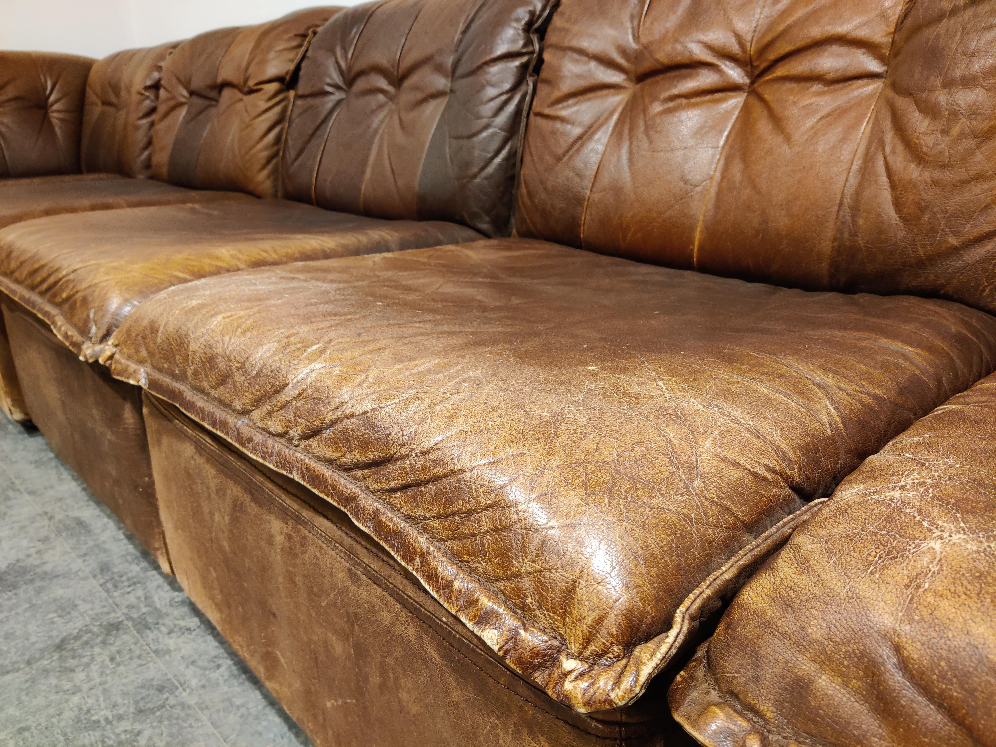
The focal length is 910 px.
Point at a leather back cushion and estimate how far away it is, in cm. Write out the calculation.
Position in the image: (230, 106)
Opposite edges: (180, 185), (306, 10)
Size in pixels = sqrt((306 - 180)**2 + (185 - 10)**2) = 216 px
Real size ~ 62.0 cm
Distance from the camera = focal length * real size / size in pixels = 910 * 62.0 / 216 = 261.2 cm
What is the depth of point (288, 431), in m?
1.159
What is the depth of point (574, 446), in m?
0.978
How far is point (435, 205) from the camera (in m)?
1.997
